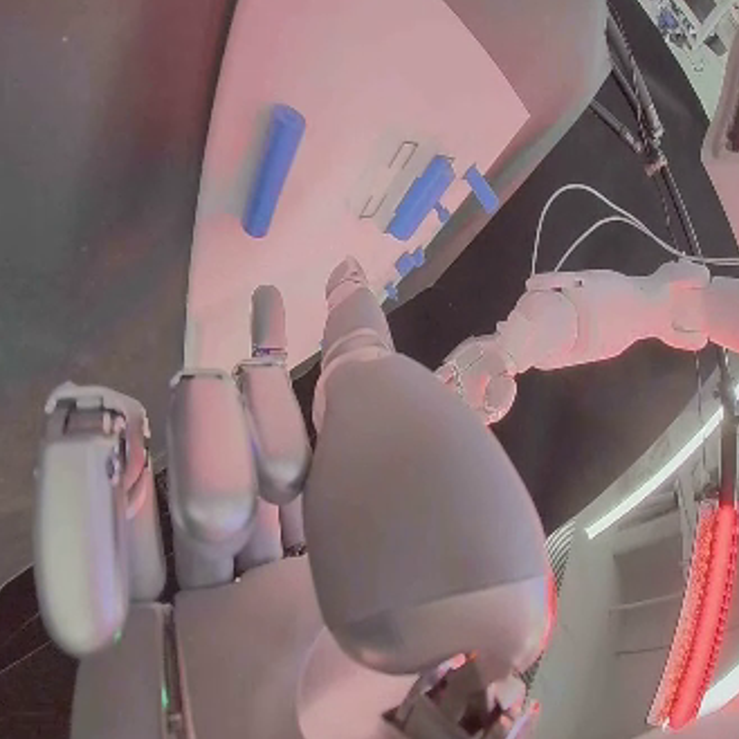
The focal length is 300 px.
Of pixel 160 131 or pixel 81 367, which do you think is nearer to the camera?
pixel 160 131

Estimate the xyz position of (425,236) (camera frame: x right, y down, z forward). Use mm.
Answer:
(76, -139, 386)

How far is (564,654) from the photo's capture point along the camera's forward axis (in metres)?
1.452

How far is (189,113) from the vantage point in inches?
3.07

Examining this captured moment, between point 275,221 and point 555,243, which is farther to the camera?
point 555,243

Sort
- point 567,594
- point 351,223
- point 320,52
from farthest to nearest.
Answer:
point 567,594
point 351,223
point 320,52

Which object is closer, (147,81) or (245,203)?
(147,81)

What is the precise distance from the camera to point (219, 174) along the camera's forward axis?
104 mm

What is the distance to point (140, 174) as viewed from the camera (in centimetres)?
7.9

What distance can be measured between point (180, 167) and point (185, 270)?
54mm

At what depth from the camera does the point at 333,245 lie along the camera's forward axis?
0.750 feet

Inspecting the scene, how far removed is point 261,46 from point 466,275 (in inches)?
33.75

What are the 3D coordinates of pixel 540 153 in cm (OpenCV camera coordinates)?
(37.0, -36.0, 53.3)

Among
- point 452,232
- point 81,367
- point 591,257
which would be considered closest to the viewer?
point 81,367

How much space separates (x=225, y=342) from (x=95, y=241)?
0.140 m

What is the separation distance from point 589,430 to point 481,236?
68.1 cm

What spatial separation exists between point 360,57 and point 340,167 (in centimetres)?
5.7

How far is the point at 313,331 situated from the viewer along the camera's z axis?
0.373m

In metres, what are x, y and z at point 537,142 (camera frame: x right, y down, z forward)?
(0.306, -0.317, 0.441)

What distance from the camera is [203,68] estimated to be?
6.9 centimetres

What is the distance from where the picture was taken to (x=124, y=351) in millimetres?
136

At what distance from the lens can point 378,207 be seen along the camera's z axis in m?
0.201

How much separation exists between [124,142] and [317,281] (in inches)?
7.80
